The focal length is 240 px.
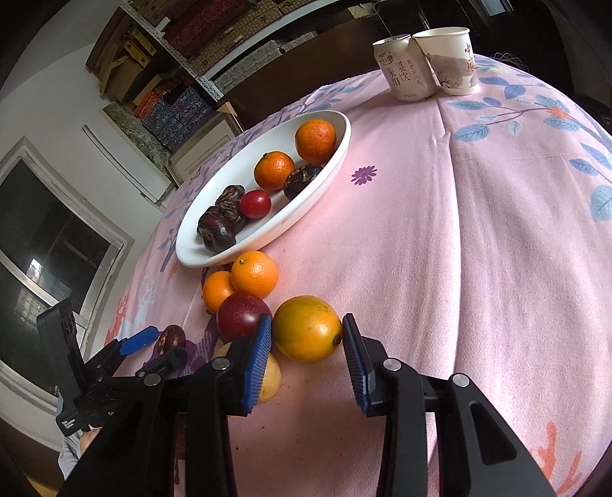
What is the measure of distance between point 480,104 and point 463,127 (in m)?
0.056

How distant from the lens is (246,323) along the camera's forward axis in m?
0.140

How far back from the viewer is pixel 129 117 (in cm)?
105.0

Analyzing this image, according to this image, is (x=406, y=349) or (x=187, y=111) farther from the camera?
(x=187, y=111)

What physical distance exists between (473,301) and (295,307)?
3.61 inches

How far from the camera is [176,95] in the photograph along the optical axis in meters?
1.087

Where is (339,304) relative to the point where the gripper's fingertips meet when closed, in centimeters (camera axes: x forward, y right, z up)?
(1.5, 1.9, 0.9)

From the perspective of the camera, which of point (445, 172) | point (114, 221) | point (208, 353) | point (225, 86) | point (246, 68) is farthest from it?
point (114, 221)

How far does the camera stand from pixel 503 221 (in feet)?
0.340

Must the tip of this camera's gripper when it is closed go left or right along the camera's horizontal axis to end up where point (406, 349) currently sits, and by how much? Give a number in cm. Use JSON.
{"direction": "right", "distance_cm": 4.9}

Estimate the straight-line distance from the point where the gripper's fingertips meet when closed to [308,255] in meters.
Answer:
0.067

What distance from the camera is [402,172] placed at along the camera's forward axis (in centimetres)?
17.5

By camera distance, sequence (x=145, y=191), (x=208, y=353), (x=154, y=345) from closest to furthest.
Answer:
1. (x=208, y=353)
2. (x=154, y=345)
3. (x=145, y=191)

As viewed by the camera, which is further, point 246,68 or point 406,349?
point 246,68

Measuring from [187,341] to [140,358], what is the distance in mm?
133

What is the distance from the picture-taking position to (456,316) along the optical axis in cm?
9.9

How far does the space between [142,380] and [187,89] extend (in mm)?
1545

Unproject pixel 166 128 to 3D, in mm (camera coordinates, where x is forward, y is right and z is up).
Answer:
(1194, -953, 894)

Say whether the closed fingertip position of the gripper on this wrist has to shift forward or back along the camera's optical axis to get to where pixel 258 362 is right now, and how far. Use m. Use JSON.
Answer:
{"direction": "back", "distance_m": 0.045}

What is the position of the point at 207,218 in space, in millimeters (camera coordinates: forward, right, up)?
(220, -101, 42)

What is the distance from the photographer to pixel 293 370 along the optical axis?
0.445 ft

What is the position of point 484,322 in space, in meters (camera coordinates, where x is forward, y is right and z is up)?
(0.088, 0.085, -0.030)

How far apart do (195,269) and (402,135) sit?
29.0 cm

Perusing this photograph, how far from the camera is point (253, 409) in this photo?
5.18 inches

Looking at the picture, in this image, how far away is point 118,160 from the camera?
103.3 cm

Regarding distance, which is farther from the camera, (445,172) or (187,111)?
(187,111)

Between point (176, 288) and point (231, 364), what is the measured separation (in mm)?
263
